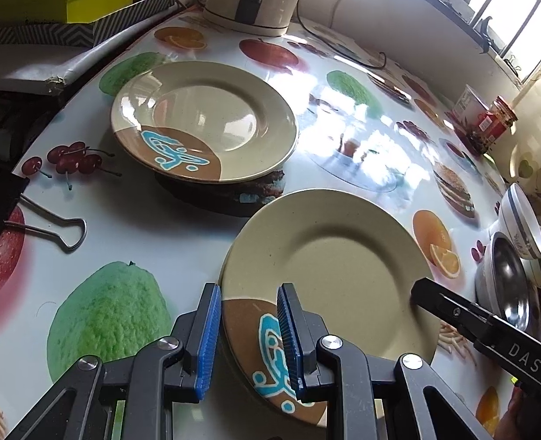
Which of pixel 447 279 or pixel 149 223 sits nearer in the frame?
pixel 149 223

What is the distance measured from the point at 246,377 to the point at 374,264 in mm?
110

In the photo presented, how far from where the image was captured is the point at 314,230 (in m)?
0.164

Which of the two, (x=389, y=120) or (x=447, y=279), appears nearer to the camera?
(x=447, y=279)

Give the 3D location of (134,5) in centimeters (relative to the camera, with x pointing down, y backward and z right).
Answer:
(-29.8, -24.3, -17.7)

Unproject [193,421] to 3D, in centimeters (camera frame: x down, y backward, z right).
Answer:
(10.4, -10.5, -3.7)

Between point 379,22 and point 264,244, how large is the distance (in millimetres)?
647

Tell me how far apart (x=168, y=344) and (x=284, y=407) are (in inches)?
2.59

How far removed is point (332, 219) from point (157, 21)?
1.386 ft

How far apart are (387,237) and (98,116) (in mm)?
241

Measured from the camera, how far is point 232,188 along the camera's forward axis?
18.2cm

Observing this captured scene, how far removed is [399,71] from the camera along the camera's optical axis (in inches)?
19.61

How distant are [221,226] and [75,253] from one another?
9.3 centimetres

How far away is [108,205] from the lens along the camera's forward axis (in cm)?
14.7

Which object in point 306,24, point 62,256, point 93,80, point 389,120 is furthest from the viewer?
point 306,24

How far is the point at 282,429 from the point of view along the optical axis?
0.381ft

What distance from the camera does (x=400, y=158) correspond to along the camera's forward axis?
0.279m

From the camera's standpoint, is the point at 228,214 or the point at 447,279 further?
the point at 447,279

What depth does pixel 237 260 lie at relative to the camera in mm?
134

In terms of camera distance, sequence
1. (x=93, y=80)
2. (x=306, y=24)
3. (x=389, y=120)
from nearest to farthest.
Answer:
(x=93, y=80), (x=389, y=120), (x=306, y=24)

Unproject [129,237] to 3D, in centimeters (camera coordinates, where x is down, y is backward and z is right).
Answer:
(1.0, -14.2, -8.2)

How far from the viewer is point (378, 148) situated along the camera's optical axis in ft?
0.890

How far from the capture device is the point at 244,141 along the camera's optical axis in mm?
196
